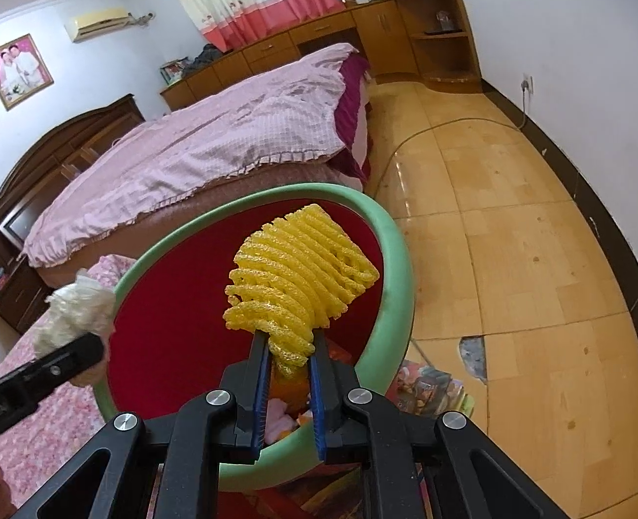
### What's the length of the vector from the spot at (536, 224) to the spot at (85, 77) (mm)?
Around 3481 mm, point to point.

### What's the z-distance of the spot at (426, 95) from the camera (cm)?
190.4 cm or so.

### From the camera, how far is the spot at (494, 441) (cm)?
48.1 cm, roughly.

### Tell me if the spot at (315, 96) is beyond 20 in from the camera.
yes

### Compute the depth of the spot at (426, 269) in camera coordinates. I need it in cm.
Its depth is about 89.2 cm.

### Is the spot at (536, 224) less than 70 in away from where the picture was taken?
yes

